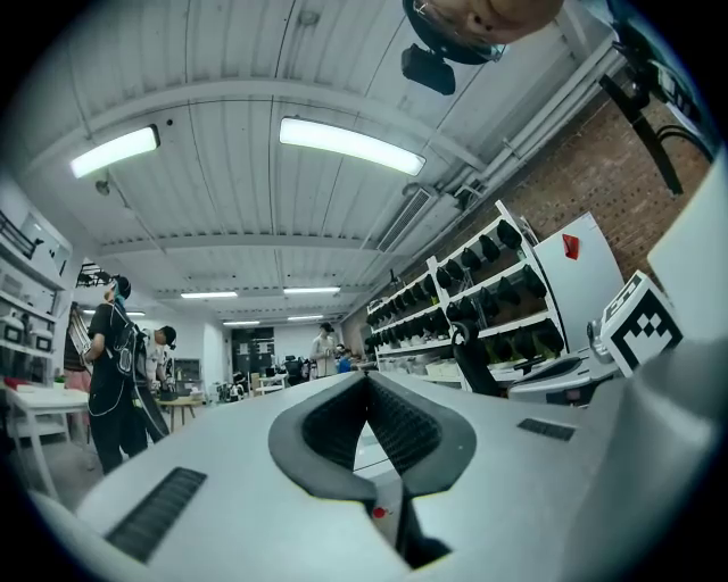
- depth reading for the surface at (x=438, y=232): 2.54 metres.
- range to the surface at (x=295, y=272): 3.65 metres.
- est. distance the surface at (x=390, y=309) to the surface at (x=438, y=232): 1.50 metres.
